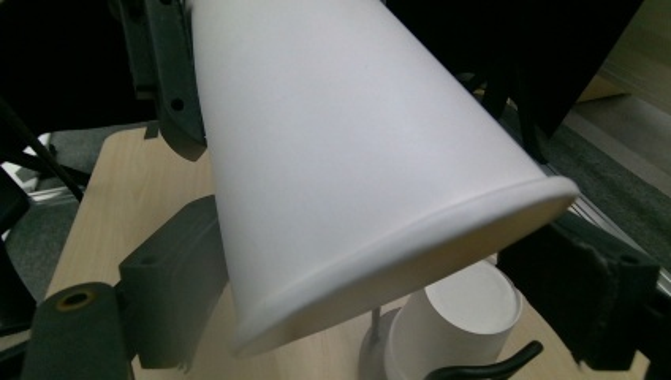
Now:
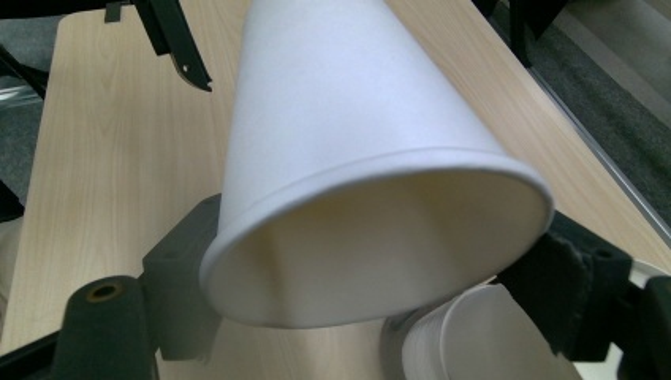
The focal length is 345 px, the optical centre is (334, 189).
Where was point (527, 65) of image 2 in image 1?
[543, 162]
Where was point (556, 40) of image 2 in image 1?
[568, 138]
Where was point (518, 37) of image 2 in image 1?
[530, 136]
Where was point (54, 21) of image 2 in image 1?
[105, 132]
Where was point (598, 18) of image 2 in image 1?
[606, 117]
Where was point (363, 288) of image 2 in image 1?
out of view
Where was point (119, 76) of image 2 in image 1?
[149, 188]
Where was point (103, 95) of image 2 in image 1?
[131, 206]
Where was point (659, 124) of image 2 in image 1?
out of view
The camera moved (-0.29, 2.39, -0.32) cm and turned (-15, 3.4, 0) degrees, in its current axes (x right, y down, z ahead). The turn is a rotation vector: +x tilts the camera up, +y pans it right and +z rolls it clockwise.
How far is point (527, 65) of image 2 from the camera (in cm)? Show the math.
Same point in image 1: (543, 162)
Lens distortion: small
With the camera's turn undone = (543, 162) rotated by (15, -3.4, 0) degrees = (527, 70)
Parallax in y = 70 - 65 = 5 px, too small to triangulate
Estimated depth: about 142.2 cm
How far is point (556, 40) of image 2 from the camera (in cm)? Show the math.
Same point in image 1: (568, 138)
Lens distortion: small
With the camera's turn undone = (568, 138) rotated by (15, -3.4, 0) degrees = (555, 44)
Parallax in y = 44 - 40 = 4 px, too small to triangulate
Estimated depth: about 151.4 cm
